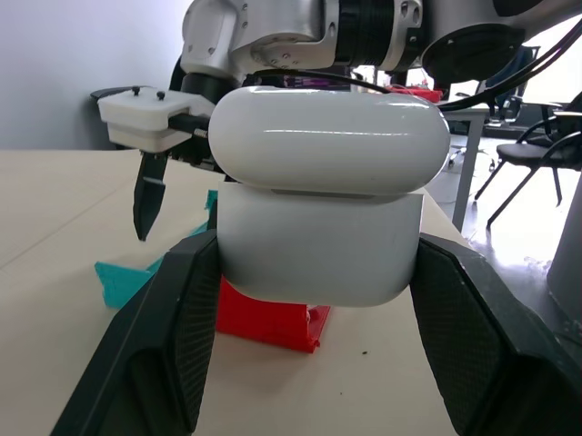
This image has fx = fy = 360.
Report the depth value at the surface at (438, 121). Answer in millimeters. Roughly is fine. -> 77 mm.
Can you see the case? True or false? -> True.
